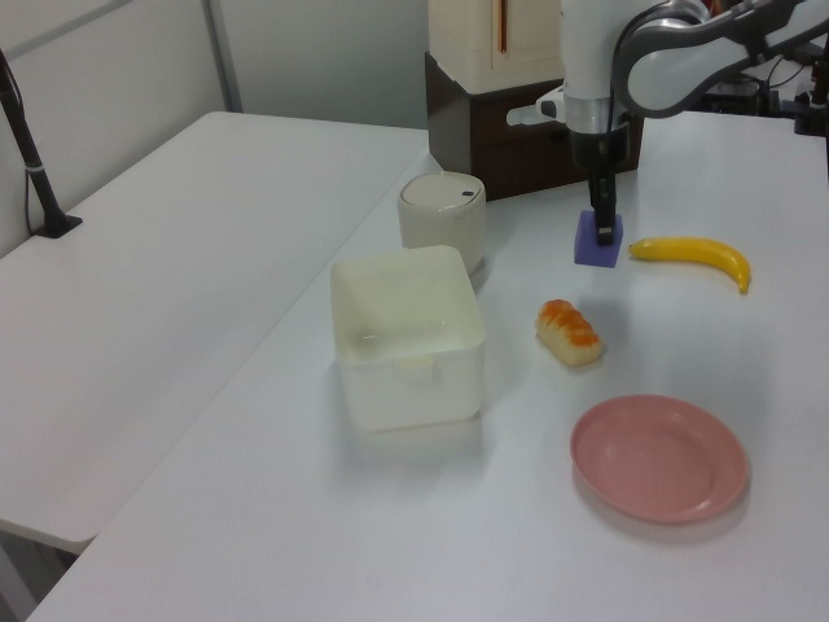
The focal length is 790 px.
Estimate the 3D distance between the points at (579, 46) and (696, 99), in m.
0.16
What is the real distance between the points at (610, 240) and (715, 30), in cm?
35.1
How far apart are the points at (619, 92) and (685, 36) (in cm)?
9.2
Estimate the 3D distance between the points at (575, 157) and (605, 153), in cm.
4.6
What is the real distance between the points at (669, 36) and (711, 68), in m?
0.06
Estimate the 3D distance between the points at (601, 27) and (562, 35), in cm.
5.2
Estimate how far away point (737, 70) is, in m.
0.84
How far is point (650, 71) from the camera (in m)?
0.86
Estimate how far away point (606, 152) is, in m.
1.04
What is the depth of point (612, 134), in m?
1.03
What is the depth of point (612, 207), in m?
1.06
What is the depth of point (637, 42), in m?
0.86
